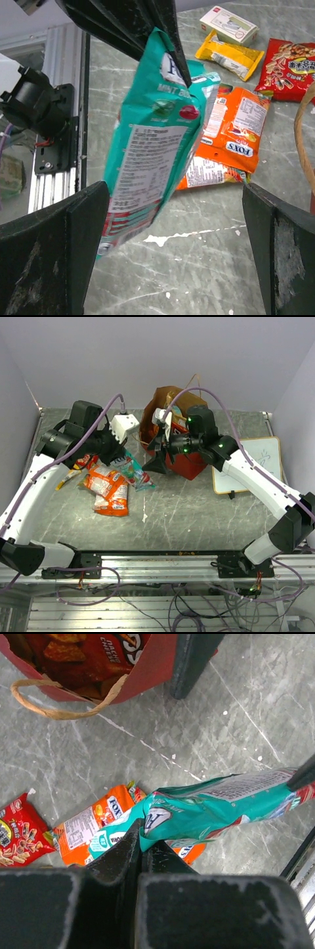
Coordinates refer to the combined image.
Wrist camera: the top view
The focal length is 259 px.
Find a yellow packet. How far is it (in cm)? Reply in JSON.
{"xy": [228, 56], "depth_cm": 50.6}
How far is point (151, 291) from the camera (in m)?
0.392
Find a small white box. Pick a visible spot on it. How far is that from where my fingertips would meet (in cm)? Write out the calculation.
Where the fingertips would meet: pixel (179, 185), depth ≈ 14.9 cm
Small white box: pixel (228, 25), depth ≈ 52.2 cm
Forward = object depth − fingertip depth = 52.2 − 14.9 = 37.3 cm
Right of the fingertips ≈ 9.1 cm
Down from the fingertips ≈ -28.2 cm
Total distance = √(forward² + right² + down²) = √(37.3² + 9.1² + (-28.2)²) = 47.6 cm
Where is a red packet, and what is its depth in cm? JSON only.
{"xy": [296, 62], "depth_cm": 47.5}
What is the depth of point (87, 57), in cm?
59.4
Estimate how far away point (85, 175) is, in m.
0.482
